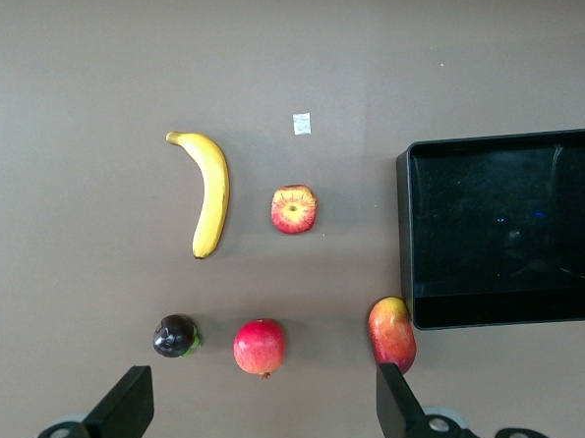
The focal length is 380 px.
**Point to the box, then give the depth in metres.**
(504, 226), 0.568 metres

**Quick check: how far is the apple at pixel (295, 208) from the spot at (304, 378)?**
distance from the apple at pixel (295, 208) to the spot at (304, 378) is roughly 0.288 metres

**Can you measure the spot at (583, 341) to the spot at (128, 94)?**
Measured in 3D, the distance from the spot at (583, 341) to the spot at (128, 94) is 0.793 metres.

